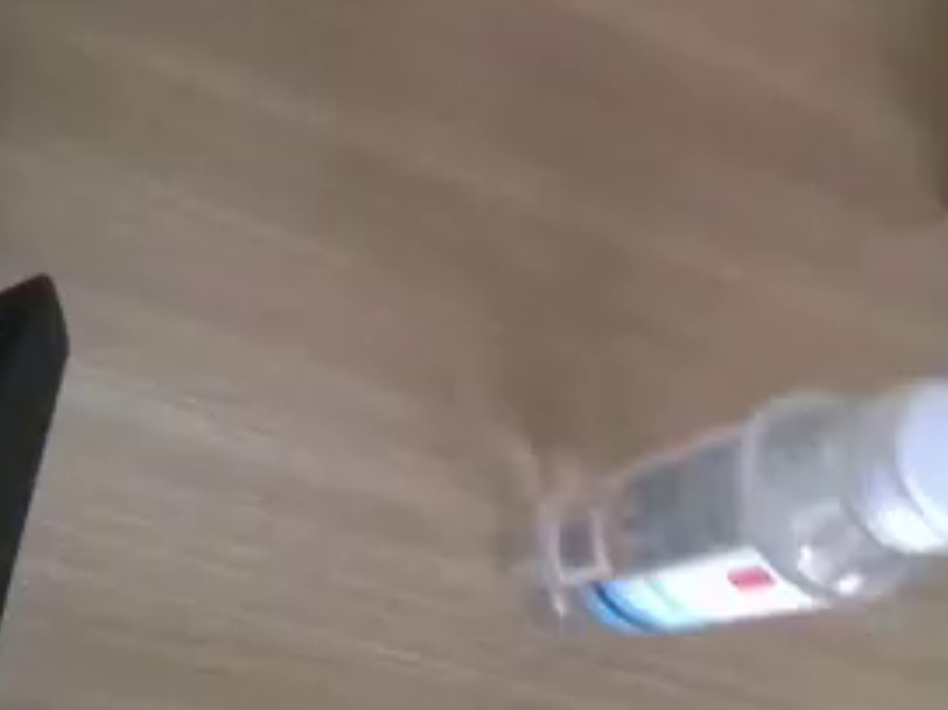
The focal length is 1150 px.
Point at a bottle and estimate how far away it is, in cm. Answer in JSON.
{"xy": [781, 515], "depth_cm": 27.5}
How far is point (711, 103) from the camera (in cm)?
53.9
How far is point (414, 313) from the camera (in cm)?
45.5
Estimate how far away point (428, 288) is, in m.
0.459
